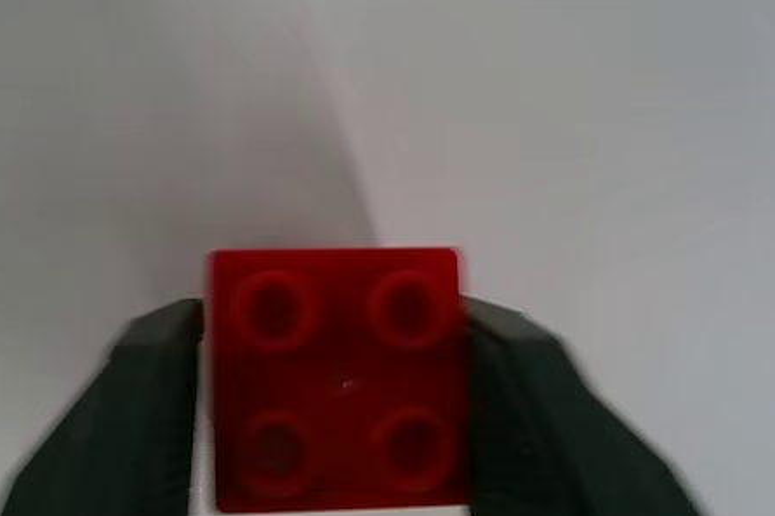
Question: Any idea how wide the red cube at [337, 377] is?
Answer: The span of the red cube at [337, 377] from edge to edge is 0.030 meters.

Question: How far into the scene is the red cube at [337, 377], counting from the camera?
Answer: From where the picture was taken, the red cube at [337, 377] is about 0.082 meters away.

